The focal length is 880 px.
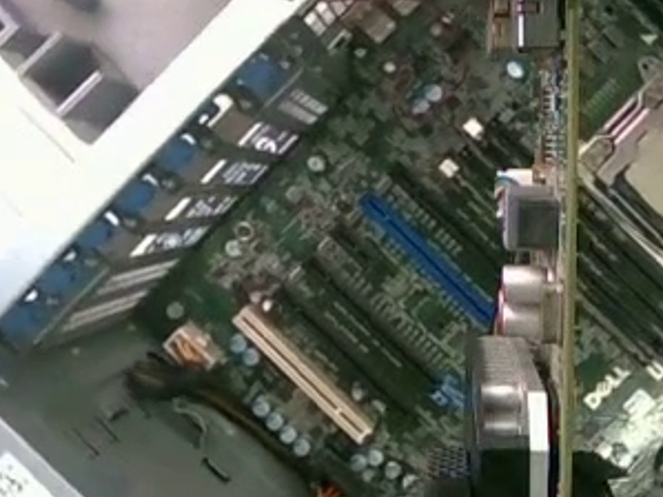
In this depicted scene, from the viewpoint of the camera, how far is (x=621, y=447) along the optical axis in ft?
1.373

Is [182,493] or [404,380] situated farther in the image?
[404,380]

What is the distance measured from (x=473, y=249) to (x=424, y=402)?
8.0 centimetres

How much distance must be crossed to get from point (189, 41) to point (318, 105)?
9.6cm

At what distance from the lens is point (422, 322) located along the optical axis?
1.418 ft

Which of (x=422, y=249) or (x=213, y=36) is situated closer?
(x=213, y=36)

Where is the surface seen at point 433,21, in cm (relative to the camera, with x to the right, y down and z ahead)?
(5.0, -11.1, 41.9)

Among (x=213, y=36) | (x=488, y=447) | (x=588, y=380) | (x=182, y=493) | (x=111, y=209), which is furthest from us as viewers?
(x=588, y=380)

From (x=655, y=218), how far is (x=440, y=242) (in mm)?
106

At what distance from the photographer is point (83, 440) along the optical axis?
0.334 meters

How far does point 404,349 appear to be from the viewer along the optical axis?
0.432 metres

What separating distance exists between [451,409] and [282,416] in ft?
0.271

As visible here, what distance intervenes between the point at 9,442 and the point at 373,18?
235 millimetres

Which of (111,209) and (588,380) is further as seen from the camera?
(588,380)

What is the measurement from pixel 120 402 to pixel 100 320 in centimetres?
4.4

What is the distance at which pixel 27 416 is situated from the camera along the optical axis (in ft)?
1.052

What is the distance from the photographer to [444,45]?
42.0 centimetres

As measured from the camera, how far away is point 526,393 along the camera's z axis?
5.17 inches

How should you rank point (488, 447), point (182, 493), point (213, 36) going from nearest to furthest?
point (488, 447)
point (213, 36)
point (182, 493)

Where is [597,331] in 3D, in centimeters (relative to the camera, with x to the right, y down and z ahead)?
(13.1, 4.1, 41.9)

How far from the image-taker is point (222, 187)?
0.389 m

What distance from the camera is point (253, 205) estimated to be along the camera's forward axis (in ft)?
1.449

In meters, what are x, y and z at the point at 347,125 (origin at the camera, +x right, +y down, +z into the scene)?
(0.008, -0.061, 0.432)
